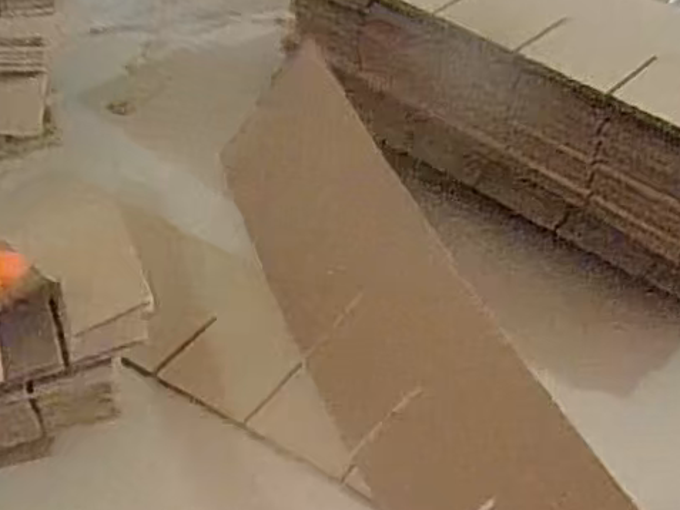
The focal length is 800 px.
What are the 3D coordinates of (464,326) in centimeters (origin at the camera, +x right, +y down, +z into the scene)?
(6.7, 3.9, 42.6)

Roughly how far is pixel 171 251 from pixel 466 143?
0.242 metres

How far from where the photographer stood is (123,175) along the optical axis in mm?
727

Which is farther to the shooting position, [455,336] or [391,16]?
[391,16]

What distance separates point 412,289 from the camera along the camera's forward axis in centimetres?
46.2

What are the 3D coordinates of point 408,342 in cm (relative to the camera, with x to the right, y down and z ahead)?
(3.9, 5.0, 45.3)

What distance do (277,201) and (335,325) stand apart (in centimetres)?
10.4

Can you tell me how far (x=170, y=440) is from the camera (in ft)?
1.711

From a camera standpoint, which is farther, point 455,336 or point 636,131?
point 636,131

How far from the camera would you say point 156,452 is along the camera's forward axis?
0.517 m

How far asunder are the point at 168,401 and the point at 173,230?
0.173 meters

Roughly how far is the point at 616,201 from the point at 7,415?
1.343ft

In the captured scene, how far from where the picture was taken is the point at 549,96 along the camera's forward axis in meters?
0.554

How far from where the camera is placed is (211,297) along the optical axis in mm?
602

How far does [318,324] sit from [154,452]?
134mm

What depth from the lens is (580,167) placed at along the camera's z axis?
558mm

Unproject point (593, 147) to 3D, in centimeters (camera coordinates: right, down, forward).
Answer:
(17.5, -7.4, 54.6)

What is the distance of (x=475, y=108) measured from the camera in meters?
0.598

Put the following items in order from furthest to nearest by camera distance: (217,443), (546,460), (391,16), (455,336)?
(391,16) → (217,443) → (455,336) → (546,460)

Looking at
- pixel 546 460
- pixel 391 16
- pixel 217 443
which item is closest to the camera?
pixel 546 460

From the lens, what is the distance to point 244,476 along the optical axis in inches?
19.53

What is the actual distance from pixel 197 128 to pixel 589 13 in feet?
1.530

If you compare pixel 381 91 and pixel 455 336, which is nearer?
pixel 455 336
